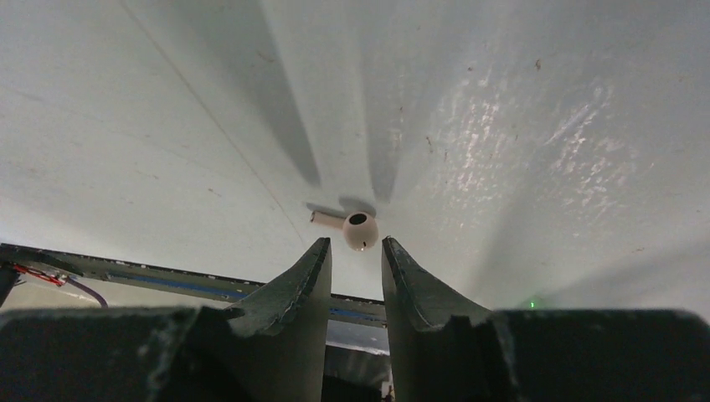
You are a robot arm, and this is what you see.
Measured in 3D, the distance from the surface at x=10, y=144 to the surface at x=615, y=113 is 9 inches.
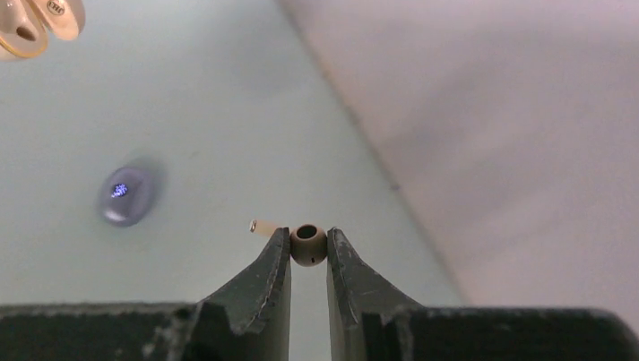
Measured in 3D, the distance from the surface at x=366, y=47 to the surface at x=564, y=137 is 11 inches.
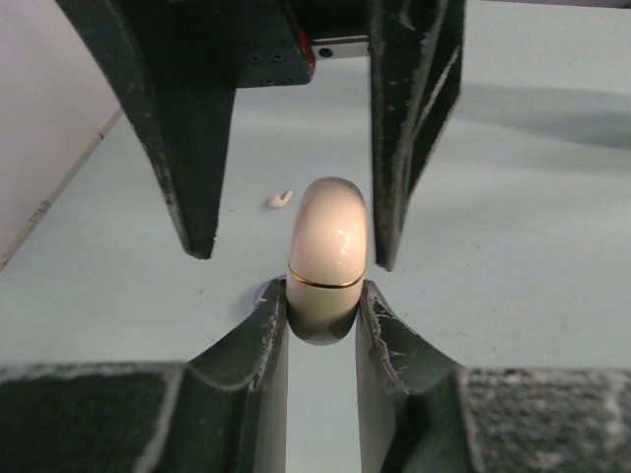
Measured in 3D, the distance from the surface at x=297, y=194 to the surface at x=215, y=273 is 5 inches.
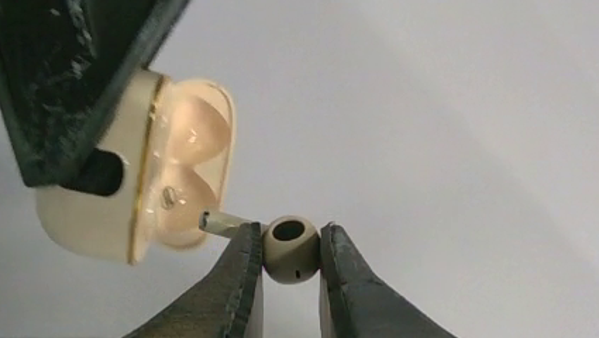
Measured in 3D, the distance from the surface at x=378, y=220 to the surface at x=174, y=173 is 18 inches.
